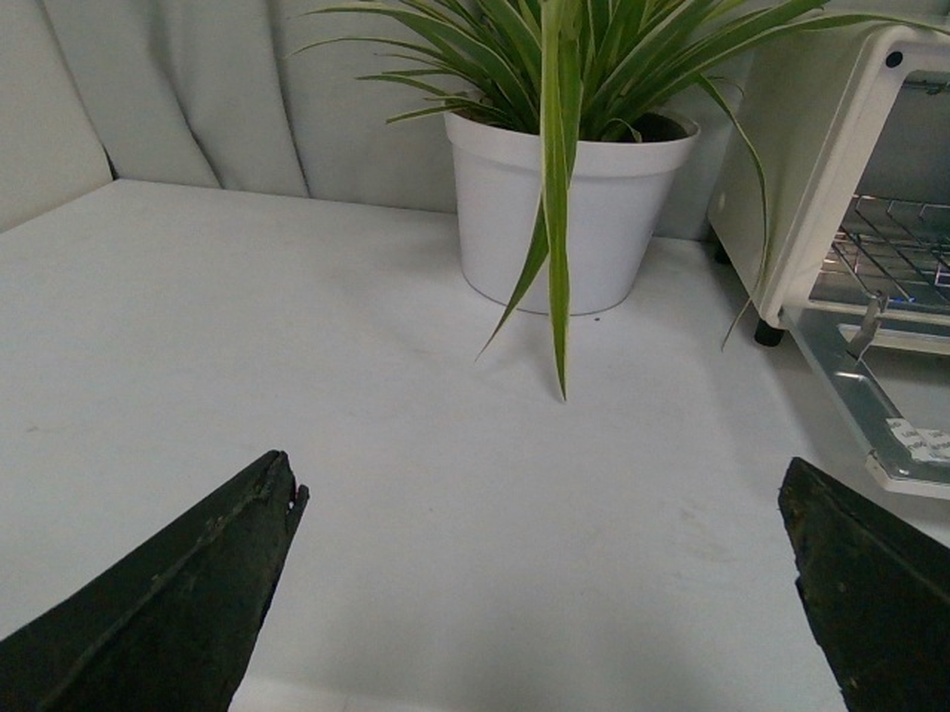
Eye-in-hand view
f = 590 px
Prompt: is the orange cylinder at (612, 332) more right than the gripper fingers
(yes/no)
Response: No orange cylinder in view, so I can't say.

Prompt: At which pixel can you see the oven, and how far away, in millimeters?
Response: (830, 177), 327 mm

